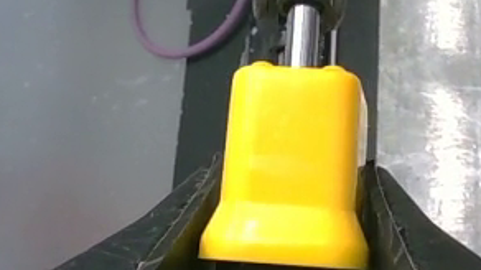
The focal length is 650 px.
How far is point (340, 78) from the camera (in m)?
0.114
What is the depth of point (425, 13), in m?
0.446
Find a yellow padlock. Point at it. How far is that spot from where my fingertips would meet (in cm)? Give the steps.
Where the fingertips would meet: pixel (293, 182), depth ≈ 14.9 cm
Yellow padlock: pixel (284, 213), depth ≈ 11.8 cm
Forward = object depth - fingertip depth = 11.8 - 14.9 = -3.1 cm
Right of the fingertips ≈ -0.1 cm
Down from the fingertips ≈ 0.2 cm
Distance = √(forward² + right² + down²) = √((-3.1)² + (-0.1)² + 0.2²) = 3.1 cm
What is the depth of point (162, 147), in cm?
49.8
